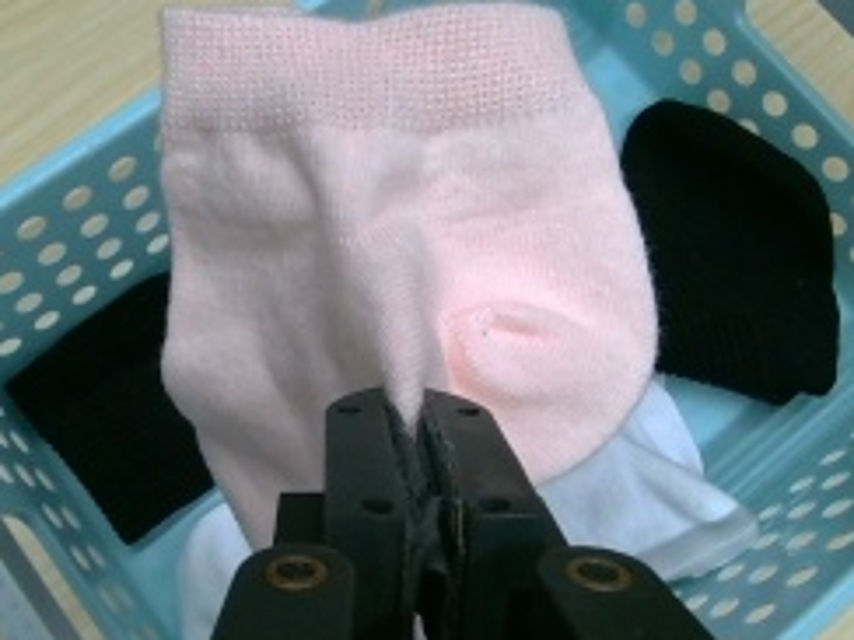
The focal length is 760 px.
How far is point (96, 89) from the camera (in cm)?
29.4
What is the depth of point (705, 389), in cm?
27.2
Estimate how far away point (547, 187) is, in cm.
13.3
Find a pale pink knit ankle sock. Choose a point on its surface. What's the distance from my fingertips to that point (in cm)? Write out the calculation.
Where the fingertips would meet: pixel (400, 467), depth: about 11.4 cm
Pale pink knit ankle sock: pixel (400, 243), depth: about 12.0 cm
Forward = object depth - fingertip depth = 12.0 - 11.4 = 0.6 cm
Right of the fingertips: about 0.1 cm
Down from the fingertips: about -3.5 cm
Total distance = sqrt(forward^2 + right^2 + down^2) = sqrt(0.6^2 + 0.1^2 + (-3.5)^2) = 3.6 cm
